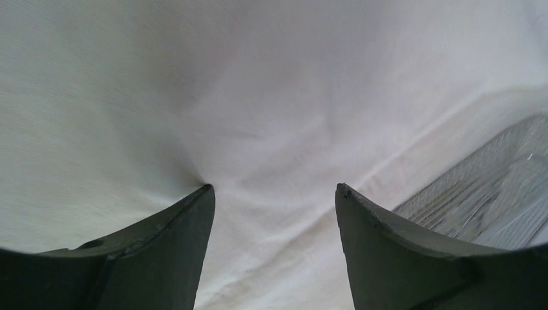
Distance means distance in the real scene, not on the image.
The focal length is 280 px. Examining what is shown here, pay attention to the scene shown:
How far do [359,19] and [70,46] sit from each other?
0.11 meters

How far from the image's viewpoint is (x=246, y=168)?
145mm

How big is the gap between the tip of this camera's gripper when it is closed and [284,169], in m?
0.02

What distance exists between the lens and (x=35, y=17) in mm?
76

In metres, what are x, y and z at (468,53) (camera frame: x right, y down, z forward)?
(0.128, -0.068, 0.182)

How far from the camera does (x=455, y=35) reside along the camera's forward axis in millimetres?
165

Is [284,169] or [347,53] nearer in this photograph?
[347,53]

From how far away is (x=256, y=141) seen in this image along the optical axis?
0.451 feet

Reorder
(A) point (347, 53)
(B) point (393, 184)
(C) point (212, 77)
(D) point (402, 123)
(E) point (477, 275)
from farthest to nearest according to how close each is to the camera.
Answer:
(B) point (393, 184)
(D) point (402, 123)
(A) point (347, 53)
(C) point (212, 77)
(E) point (477, 275)

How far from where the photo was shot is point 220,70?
10.9 cm

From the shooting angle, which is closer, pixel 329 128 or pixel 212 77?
pixel 212 77

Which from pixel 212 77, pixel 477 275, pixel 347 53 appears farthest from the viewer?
pixel 347 53

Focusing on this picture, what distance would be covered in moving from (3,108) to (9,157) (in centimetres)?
1.8

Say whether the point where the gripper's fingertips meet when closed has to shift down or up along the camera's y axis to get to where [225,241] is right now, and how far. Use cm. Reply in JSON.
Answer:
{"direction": "down", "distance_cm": 3.5}

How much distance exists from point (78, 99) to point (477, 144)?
32.3 centimetres

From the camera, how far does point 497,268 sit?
44mm

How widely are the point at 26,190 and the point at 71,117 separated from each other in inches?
1.33

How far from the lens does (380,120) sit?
0.18 metres

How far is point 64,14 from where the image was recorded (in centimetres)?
7.8

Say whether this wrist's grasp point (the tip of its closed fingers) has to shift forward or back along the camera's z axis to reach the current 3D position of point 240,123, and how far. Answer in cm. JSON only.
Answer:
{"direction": "back", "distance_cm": 2.2}

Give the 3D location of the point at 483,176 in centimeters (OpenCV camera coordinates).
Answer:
(24.7, 2.4, 32.7)

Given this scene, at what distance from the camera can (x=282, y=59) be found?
0.12m

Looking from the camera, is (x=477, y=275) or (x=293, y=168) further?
(x=293, y=168)

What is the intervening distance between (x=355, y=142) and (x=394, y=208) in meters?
0.12

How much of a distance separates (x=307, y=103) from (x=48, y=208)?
12.0 centimetres

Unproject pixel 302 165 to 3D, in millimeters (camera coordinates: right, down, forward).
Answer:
(16, 6, 165)

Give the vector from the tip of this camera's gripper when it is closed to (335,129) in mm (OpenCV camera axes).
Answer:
(37, -33, 12)
